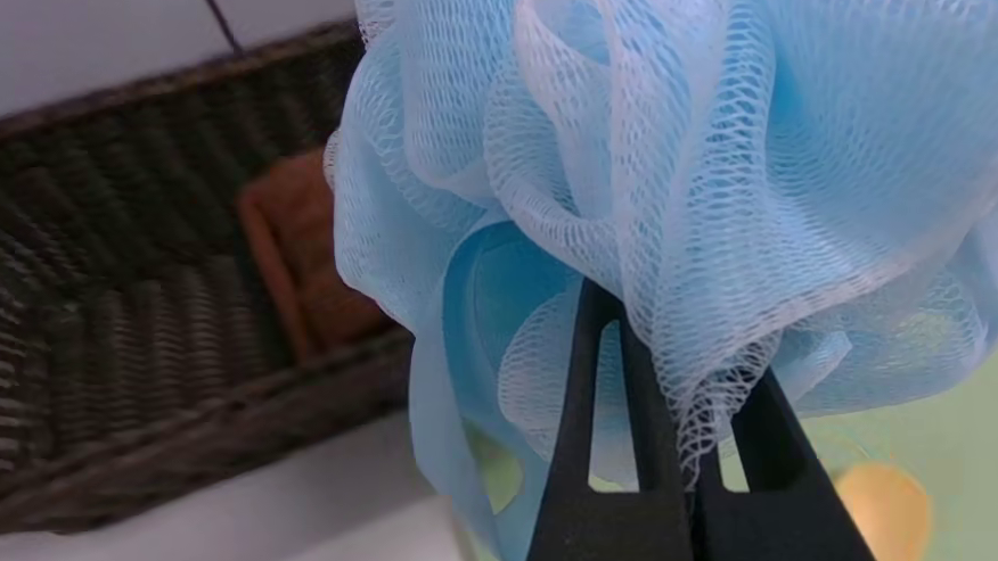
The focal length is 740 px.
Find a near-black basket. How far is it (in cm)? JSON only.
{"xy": [132, 445], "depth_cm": 24.9}
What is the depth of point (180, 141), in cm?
35.9
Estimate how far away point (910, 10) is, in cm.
10.9
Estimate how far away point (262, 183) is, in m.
0.35
